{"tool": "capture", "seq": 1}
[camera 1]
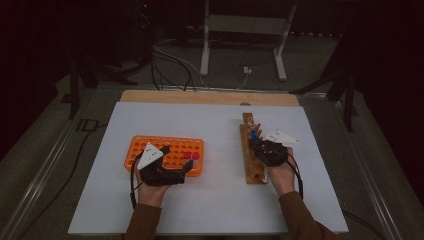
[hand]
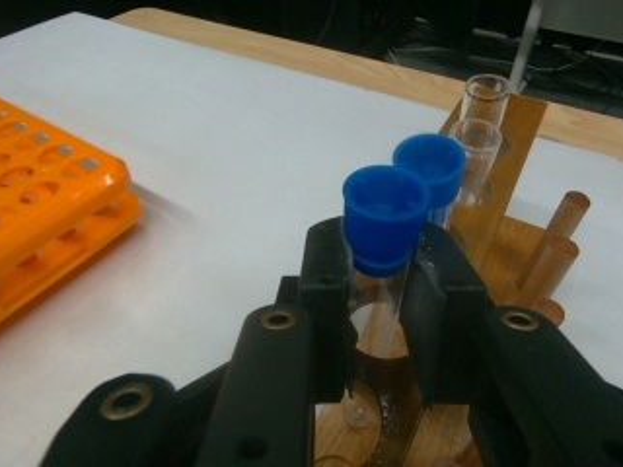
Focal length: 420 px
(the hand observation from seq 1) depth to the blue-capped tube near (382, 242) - 0.069m.
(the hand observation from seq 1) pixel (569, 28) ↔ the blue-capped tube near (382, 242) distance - 1.665m.
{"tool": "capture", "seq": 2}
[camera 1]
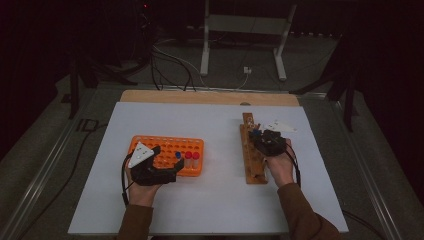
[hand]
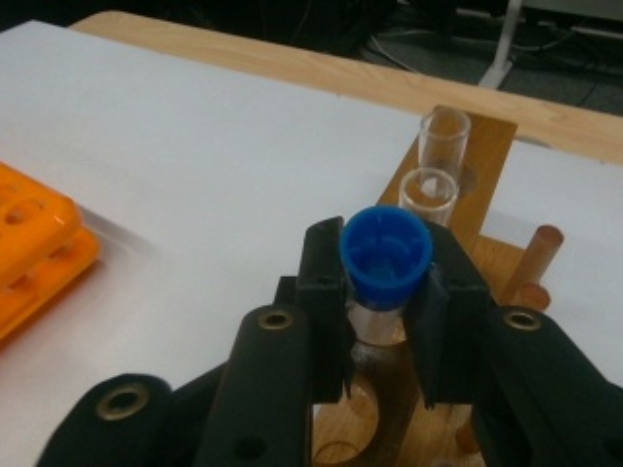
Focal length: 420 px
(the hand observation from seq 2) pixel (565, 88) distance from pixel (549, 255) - 1.624m.
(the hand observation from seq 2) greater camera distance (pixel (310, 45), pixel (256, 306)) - Pixel (310, 45).
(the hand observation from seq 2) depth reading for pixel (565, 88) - 1.449m.
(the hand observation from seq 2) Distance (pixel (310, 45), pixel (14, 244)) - 1.474m.
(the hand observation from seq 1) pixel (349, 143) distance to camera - 0.310m.
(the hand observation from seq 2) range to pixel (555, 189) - 0.259m.
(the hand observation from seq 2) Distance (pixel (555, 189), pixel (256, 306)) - 0.198m.
